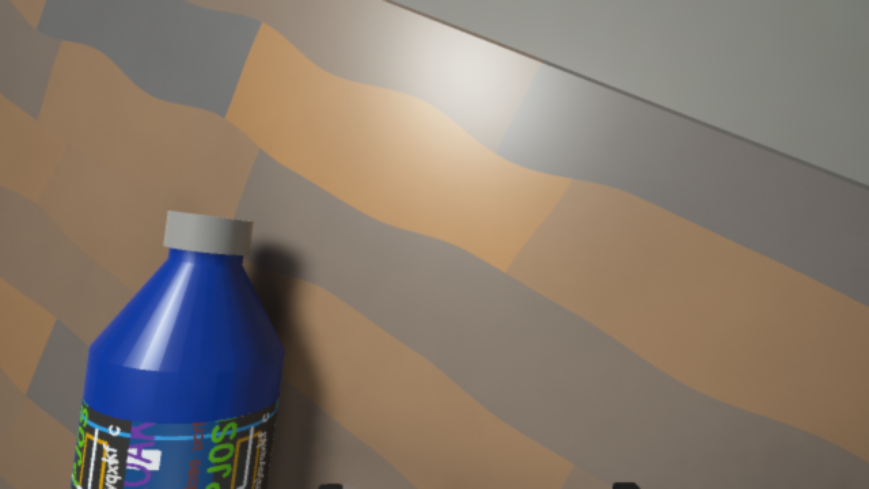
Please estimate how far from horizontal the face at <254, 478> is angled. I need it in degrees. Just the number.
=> 86
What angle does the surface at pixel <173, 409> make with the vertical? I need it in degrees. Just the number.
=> 54
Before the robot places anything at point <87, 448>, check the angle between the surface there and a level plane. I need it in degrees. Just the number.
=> 14
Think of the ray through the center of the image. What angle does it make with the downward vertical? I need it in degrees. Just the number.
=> 18
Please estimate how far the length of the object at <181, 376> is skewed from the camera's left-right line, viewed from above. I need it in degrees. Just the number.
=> 82
